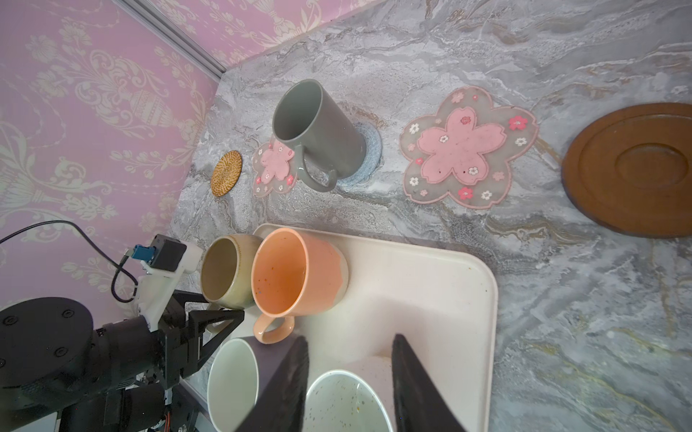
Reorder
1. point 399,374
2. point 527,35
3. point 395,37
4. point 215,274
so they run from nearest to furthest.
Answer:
point 399,374
point 527,35
point 215,274
point 395,37

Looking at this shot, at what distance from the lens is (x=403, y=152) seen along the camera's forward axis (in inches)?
13.30

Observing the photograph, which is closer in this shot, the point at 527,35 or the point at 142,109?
the point at 527,35

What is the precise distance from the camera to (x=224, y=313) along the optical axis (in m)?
0.322

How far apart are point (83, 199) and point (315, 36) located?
64.4 centimetres

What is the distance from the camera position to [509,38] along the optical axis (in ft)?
1.002

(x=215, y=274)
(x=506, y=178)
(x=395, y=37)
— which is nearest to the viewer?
(x=506, y=178)

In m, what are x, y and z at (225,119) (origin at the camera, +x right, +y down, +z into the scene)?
(-0.330, -0.230, 0.654)

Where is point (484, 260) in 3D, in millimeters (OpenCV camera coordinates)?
(142, 48, 254)

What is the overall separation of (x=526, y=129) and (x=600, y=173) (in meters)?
0.077

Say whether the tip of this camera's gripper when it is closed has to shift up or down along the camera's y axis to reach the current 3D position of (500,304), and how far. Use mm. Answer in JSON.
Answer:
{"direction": "down", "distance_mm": 35}

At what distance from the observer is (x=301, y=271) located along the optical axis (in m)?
0.350

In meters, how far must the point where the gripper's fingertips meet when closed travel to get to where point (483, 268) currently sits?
0.200

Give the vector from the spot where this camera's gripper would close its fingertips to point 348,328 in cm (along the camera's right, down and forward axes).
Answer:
(0.2, 8.9, 21.3)

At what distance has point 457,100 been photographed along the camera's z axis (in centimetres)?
31.6

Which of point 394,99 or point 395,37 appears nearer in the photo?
point 394,99

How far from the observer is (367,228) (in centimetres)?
33.7

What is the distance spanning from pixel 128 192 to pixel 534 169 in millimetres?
857

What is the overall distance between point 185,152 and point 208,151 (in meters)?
0.150

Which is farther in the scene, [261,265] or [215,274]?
[215,274]

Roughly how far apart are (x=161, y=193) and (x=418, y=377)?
0.839m

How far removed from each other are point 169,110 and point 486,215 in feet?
2.753

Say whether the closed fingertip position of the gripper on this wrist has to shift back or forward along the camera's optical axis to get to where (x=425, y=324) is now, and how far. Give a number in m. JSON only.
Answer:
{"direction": "forward", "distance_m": 0.168}

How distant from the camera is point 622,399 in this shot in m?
0.182

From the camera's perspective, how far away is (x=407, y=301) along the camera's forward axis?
27.8 centimetres

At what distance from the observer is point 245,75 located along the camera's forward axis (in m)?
0.664

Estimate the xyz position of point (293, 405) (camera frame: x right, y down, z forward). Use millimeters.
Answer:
(-16, 55, 73)
